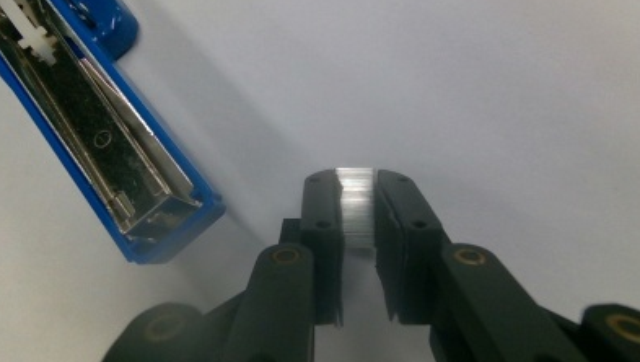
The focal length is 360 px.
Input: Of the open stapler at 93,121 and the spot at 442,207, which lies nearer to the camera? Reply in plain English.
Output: Of the spot at 442,207 and the open stapler at 93,121, the one nearer the lens is the open stapler at 93,121.
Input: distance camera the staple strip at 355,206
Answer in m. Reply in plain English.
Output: Seen from the camera, the staple strip at 355,206 lies at a depth of 0.094 m.
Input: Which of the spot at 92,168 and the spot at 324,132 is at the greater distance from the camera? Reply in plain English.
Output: Comparing the spot at 324,132 and the spot at 92,168, the more distant object is the spot at 324,132.
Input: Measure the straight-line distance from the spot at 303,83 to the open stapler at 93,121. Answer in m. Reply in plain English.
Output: The direct distance between the spot at 303,83 and the open stapler at 93,121 works out to 0.066 m.
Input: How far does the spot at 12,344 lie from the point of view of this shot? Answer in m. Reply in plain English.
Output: The spot at 12,344 appears at a camera distance of 0.117 m.
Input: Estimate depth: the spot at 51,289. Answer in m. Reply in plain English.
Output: Relative to the camera, the spot at 51,289 sits at a depth of 0.120 m.
